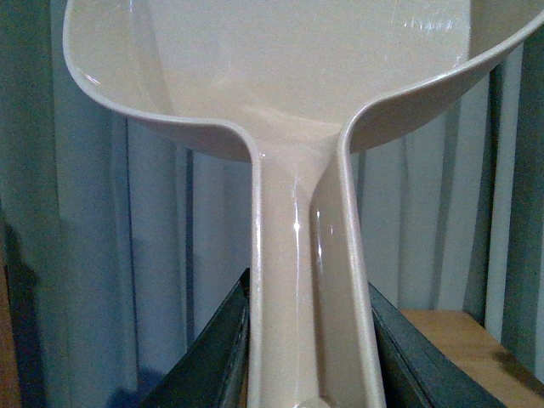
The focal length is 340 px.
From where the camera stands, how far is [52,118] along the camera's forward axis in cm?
71.7

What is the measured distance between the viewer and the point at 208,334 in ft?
0.235

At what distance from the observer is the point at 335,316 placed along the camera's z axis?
0.082 meters

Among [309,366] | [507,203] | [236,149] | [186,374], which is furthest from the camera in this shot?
[507,203]

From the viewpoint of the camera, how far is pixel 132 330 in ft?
2.542

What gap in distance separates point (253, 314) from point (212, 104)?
13.6 centimetres

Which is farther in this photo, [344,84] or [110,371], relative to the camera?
[110,371]

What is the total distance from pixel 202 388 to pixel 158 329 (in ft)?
2.489

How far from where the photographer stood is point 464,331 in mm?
689

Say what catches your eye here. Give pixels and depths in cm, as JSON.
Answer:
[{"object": "cream plastic dustpan", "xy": [280, 76], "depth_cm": 18.2}]

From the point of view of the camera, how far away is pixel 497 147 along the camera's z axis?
0.652 metres

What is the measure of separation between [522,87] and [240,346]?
760mm

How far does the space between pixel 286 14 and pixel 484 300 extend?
757 mm

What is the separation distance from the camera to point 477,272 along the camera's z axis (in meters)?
0.714

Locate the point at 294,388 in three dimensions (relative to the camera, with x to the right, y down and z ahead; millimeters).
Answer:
(5, 44, 81)

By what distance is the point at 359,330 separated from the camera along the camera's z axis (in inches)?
2.83

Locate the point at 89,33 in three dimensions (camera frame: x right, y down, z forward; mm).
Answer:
(-89, -85, 164)

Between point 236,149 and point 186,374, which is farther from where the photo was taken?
point 236,149
